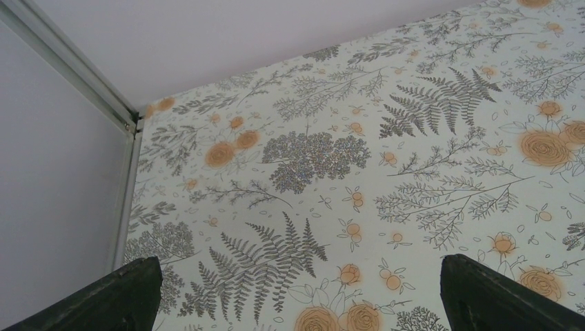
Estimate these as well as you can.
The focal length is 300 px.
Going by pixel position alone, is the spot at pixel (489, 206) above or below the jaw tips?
Above

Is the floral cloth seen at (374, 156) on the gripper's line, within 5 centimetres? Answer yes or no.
No

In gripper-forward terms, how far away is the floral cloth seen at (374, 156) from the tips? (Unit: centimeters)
24.3 centimetres

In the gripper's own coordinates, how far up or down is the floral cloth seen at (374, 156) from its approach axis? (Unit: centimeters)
6.4 centimetres down

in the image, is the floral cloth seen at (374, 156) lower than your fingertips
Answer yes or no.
No

